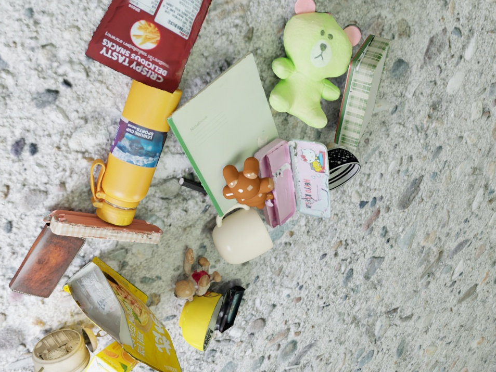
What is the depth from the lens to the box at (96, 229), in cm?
77.8
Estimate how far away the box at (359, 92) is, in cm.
92.6
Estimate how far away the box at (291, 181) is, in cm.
93.5
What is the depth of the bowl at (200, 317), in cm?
97.5
